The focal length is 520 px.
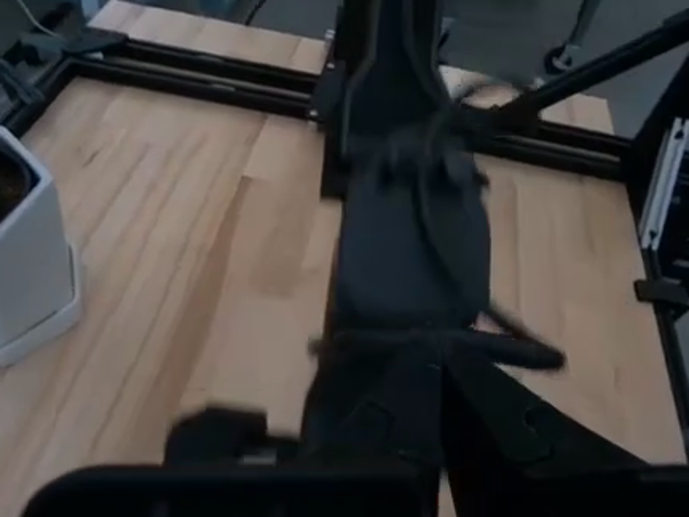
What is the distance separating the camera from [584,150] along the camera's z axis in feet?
2.253

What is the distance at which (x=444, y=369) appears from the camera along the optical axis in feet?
0.282

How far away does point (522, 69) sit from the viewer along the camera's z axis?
2.351 meters

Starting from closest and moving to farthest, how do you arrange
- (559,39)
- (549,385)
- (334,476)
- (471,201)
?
(334,476) < (471,201) < (549,385) < (559,39)

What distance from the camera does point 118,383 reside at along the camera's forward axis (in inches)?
17.43

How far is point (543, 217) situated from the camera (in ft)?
2.014

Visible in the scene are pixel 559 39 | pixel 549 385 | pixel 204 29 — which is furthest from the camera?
pixel 559 39

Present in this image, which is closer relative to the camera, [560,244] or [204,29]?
[560,244]

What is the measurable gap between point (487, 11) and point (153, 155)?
252.4 cm

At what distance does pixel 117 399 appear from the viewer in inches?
17.12

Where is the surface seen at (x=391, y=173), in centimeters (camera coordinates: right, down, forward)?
(1.9, -3.3, 20.2)

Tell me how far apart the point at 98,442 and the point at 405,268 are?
337 millimetres

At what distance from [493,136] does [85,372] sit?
0.534 m

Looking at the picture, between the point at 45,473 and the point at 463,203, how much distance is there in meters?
0.378

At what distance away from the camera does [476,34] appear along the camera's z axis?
2.502 meters

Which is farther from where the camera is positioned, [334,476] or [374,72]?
[374,72]

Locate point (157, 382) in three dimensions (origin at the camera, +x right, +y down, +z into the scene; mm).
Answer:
(-157, 105, 446)

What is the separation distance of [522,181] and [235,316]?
0.399 metres

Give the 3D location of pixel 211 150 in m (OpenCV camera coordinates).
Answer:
(-0.157, -0.128, 0.635)

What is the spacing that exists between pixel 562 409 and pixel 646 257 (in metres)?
0.252

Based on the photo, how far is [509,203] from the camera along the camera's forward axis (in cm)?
62.4

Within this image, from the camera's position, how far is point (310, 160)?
2.093 feet

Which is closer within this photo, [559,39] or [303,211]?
[303,211]
